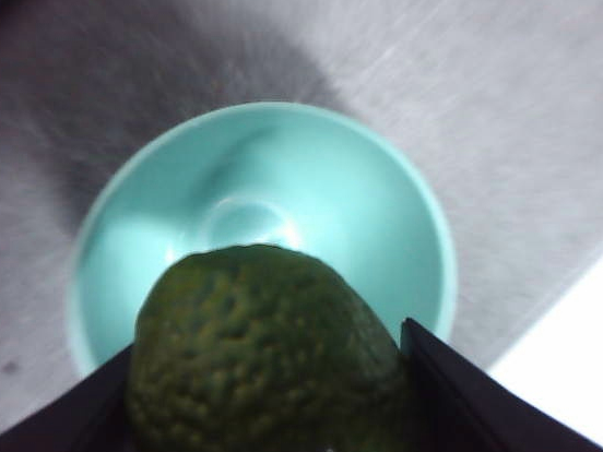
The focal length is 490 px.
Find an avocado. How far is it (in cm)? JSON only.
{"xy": [264, 373], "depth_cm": 7.4}
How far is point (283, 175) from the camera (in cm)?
19.7
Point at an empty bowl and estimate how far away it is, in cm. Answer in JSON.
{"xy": [269, 216], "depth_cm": 20.9}
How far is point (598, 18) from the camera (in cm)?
23.2
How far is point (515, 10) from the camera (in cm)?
22.4
